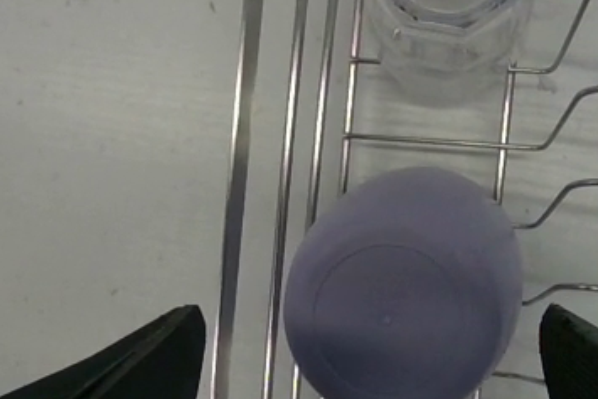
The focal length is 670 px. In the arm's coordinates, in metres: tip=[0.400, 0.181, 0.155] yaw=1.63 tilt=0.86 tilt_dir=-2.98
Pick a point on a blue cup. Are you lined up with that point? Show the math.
Blue cup: pixel (403, 287)
Spot straight below the gripper: (372, 302)
Error right in the picture: about 0.007 m
Error up in the picture: about 0.004 m
Picture right, in the arm's axes = (cos(yaw), sin(yaw)) = (cos(1.63), sin(1.63)) = (-0.059, 0.998)
Picture up, in the arm's axes = (-sin(yaw), cos(yaw)) = (-0.998, -0.059)
Move = error right * picture right + error up * picture up = 0.007 * (-0.059, 0.998) + 0.004 * (-0.998, -0.059) = (-0.004, 0.007) m
Goal = tip + move = (0.400, 0.181) + (-0.004, 0.007) = (0.396, 0.188) m
Distance to move = sqrt((-0.004)^2 + 0.007^2) = 0.008 m
Lined up (within 0.02 m)? 0.008 < 0.02, so yes
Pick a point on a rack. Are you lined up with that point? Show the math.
Rack: pixel (336, 96)
Spot straight below the gripper: (372, 302)
Error right in the picture: about -0.032 m
Error up in the picture: about 0.072 m
Picture right, in the arm's axes = (cos(yaw), sin(yaw)) = (cos(1.63), sin(1.63)) = (-0.059, 0.998)
Picture up, in the arm's axes = (-sin(yaw), cos(yaw)) = (-0.998, -0.059)
Move = error right * picture right + error up * picture up = -0.032 * (-0.059, 0.998) + 0.072 * (-0.998, -0.059) = (-0.070, -0.036) m
Goal = tip + move = (0.400, 0.181) + (-0.070, -0.036) = (0.330, 0.145) m
Distance to move = sqrt((-0.070)^2 + (-0.036)^2) = 0.079 m
Lined up (within 0.02 m)? 0.079 >= 0.02, so no
